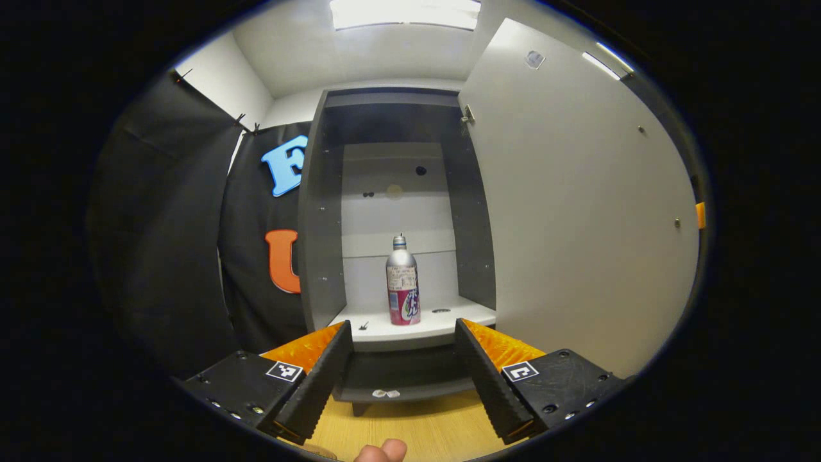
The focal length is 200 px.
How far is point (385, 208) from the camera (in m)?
0.621
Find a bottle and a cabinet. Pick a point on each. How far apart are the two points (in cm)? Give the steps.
Bottle: pixel (403, 284), depth ≈ 36.7 cm
Cabinet: pixel (321, 231), depth ≈ 39.7 cm
Gap in the image plane ≈ 20.4 cm
Depth gap = 39.7 - 36.7 = 3.0 cm
Distance = sqrt(gap in the image plane^2 + depth gap^2) = sqrt(20.4^2 + 3.0^2) = 20.6 cm
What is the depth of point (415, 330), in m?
0.334
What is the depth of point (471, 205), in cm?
46.5
